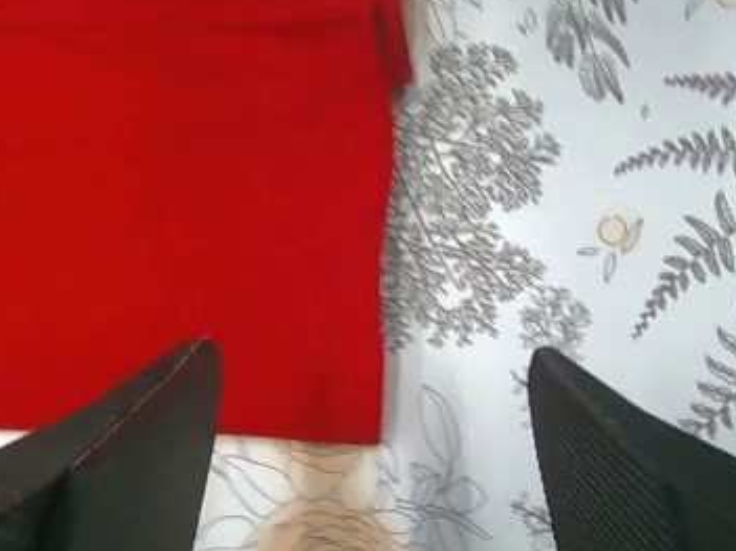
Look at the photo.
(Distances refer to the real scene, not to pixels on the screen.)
> Length of the straight line joining point [233, 187] and point [61, 281]?
about 53 mm
> Length of the straight line joining point [495, 313] and the red t-shirt seen at [36, 68]?
about 142 mm
> Length of the straight line joining point [57, 411] and point [210, 300]?
about 50 mm
> Length of the straight line joining point [242, 461] and point [407, 531]?
about 46 mm
> What's the distance to the red t-shirt seen at [36, 68] from the camera position?
about 226 mm
> What's the camera depth reading for point [233, 187]?
about 220 mm
